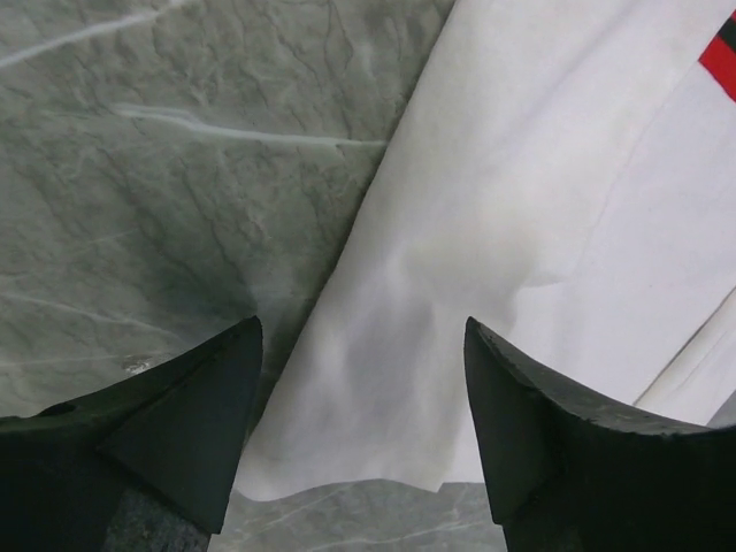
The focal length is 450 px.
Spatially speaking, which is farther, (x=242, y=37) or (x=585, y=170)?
(x=585, y=170)

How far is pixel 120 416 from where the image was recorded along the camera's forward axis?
7.1 centimetres

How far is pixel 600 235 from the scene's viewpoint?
7.47 inches

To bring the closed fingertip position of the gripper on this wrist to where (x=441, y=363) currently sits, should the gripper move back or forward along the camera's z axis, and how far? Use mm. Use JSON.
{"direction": "forward", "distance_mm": 50}

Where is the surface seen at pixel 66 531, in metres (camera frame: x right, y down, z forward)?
(-0.042, 0.035, 0.061)

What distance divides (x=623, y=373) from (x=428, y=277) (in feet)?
0.521

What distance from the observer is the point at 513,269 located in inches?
7.22

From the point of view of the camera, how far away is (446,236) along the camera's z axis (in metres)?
0.164

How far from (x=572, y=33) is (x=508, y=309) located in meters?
0.106

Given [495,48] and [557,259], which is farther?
[557,259]

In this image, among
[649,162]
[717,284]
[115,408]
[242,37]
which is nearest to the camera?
[115,408]

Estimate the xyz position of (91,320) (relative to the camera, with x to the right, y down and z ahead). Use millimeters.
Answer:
(-86, 14, 135)

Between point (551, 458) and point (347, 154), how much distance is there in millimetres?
99

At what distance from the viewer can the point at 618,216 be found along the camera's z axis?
18.7cm

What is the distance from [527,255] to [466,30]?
89 mm

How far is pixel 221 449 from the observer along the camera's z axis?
0.110 m

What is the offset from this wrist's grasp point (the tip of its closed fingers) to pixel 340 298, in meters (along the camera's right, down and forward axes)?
(-0.008, -0.010, 0.013)

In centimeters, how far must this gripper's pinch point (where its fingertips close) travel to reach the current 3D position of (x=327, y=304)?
1.9

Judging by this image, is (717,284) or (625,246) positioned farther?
(717,284)

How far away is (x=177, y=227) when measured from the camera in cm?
13.0

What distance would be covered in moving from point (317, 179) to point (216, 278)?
0.146 ft

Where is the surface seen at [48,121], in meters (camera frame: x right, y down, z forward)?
(-0.078, -0.036, 0.107)

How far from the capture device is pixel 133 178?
11.9cm

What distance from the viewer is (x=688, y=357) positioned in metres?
0.274

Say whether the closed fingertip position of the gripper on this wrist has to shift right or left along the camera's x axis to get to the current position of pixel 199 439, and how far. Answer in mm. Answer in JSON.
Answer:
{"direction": "left", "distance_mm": 33}

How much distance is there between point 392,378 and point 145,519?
0.411 ft

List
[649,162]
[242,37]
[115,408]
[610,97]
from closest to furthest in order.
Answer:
[115,408], [242,37], [610,97], [649,162]
